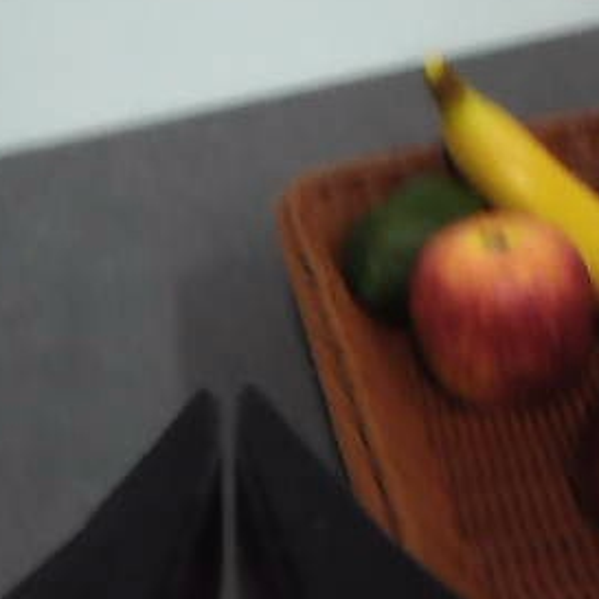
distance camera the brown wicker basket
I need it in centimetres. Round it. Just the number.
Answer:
36
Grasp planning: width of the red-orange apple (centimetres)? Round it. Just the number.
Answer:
7
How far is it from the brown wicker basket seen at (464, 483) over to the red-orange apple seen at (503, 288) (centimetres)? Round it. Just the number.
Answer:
7
